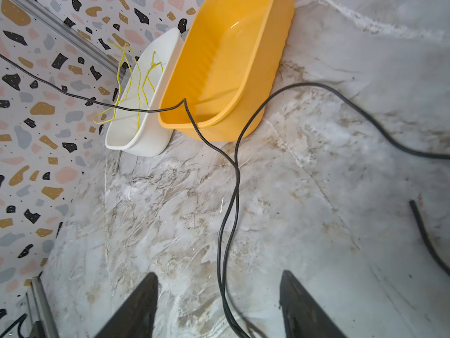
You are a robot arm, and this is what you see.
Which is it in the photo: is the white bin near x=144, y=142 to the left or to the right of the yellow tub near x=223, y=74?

left

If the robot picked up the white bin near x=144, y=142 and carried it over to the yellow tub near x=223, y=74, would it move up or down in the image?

up

